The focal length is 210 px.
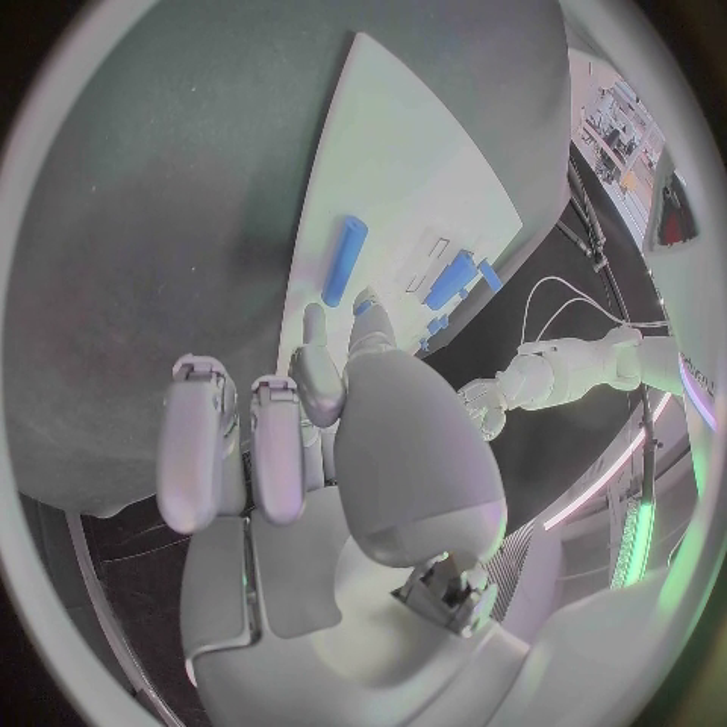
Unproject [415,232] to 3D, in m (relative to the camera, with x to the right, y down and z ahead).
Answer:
(0.047, -0.082, 0.145)

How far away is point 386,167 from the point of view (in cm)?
9.0

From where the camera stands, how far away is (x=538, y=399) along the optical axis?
11.87 inches

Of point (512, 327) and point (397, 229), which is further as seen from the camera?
point (512, 327)

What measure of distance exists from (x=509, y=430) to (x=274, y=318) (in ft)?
3.394

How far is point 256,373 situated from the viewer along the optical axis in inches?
7.04

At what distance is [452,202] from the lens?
0.137 m

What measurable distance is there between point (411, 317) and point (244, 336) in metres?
0.222

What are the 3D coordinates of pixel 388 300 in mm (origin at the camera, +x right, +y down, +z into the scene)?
(33, -52, 208)

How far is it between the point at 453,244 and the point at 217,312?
7.47 inches

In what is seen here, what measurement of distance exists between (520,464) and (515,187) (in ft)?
3.233

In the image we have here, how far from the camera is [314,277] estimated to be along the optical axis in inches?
5.00

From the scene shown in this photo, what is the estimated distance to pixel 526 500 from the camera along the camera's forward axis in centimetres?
71.7

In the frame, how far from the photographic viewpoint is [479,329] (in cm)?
73.1

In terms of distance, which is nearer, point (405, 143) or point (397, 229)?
point (405, 143)

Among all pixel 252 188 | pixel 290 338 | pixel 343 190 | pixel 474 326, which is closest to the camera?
pixel 252 188

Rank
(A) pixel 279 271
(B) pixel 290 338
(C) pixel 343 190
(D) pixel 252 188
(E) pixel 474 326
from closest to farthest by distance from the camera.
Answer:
(D) pixel 252 188, (C) pixel 343 190, (A) pixel 279 271, (B) pixel 290 338, (E) pixel 474 326

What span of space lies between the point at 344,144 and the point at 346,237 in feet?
0.127

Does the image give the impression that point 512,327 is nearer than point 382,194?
No

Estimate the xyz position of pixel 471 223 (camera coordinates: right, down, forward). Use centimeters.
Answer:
(12.0, -11.6, 17.5)

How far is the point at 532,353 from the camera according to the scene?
335 millimetres

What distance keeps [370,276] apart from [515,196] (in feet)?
0.713

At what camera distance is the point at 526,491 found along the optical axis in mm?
716
